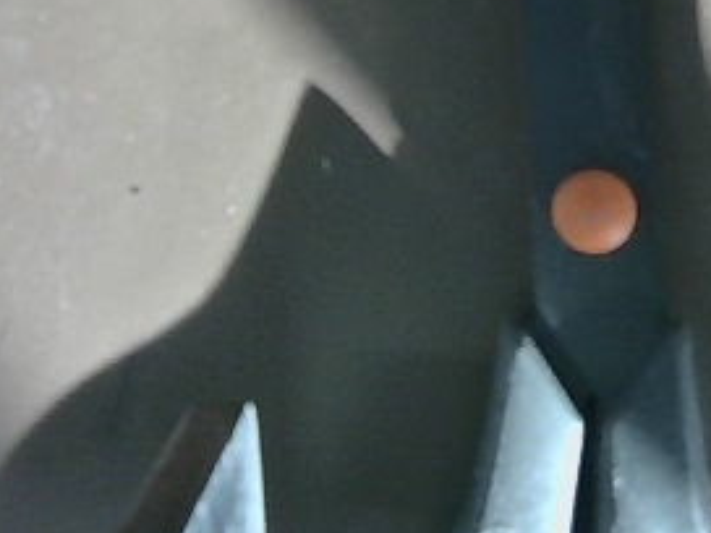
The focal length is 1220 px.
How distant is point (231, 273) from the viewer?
0.516 feet

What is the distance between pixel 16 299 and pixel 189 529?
53 mm

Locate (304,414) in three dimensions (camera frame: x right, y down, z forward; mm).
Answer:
(-6, 19, 161)

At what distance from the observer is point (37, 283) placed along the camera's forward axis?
16.2cm

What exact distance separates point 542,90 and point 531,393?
36mm

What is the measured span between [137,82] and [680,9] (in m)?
0.066

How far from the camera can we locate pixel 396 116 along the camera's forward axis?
0.148 m

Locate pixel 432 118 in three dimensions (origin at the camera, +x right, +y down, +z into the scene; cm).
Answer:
(0.9, -1.8, 14.7)

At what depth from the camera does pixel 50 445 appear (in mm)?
168

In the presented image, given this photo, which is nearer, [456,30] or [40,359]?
[456,30]

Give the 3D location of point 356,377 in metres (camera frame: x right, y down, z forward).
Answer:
(0.000, 0.014, 0.159)

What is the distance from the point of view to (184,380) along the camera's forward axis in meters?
0.163

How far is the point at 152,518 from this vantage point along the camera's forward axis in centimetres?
12.2

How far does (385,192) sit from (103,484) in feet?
0.179

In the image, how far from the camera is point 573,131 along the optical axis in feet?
0.461

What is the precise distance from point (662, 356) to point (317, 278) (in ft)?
0.143

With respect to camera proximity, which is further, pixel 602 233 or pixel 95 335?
pixel 95 335

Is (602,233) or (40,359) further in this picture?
(40,359)

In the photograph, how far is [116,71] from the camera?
0.152m

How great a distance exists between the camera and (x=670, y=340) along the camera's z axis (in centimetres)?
14.5

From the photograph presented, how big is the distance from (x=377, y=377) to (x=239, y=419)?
0.070 feet
